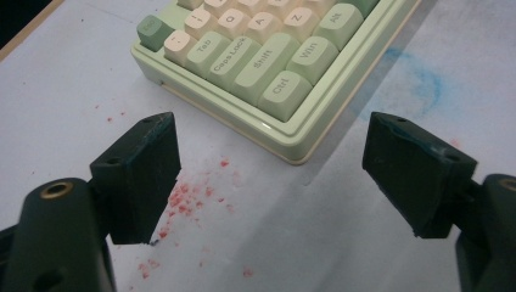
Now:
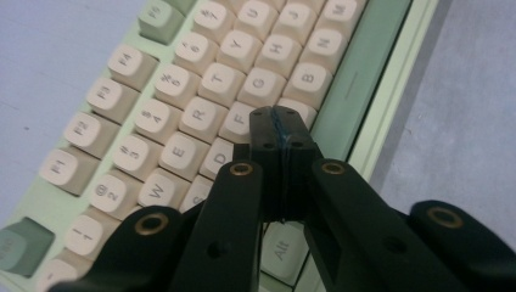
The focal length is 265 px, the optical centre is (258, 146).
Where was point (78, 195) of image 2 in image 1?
[194, 10]
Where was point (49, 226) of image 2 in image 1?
[172, 26]
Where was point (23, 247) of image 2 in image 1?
[159, 25]
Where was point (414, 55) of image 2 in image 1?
out of view
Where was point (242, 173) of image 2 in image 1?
on the gripper
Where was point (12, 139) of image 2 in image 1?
[146, 16]
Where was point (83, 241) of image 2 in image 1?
[196, 21]
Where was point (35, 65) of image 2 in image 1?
out of view
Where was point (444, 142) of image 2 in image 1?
out of view
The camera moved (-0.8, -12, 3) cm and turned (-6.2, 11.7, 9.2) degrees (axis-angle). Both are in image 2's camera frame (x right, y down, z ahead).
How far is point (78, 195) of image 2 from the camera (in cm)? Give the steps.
In image 1: (194, 10)
Lens distortion: small
With the camera's turn undone = (194, 10) rotated by (6.2, -11.7, -9.2) degrees = (99, -24)
Shift in y = -24 - 195 = -219 px
Pixels from centre = -24 - 146 = -170 px
Depth = (focal length * move down - pixels from centre * move ahead) / shift = (265 * (-12) - (-170) * 3) / (-219) = (-3180 - (-510)) / (-219) = -2670 / (-219) = 12.2 cm
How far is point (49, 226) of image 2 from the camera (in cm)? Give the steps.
In image 1: (172, 26)
Lens distortion: small
With the camera's turn undone = (172, 26) rotated by (6.2, -11.7, -9.2) degrees = (75, -3)
Shift in y = -3 - 226 = -229 px
Pixels from centre = -3 - 146 = -149 px
Depth = (focal length * move down - pixels from centre * move ahead) / shift = (265 * (-12) - (-149) * 3) / (-229) = (-3180 - (-447)) / (-229) = -2733 / (-229) = 11.9 cm
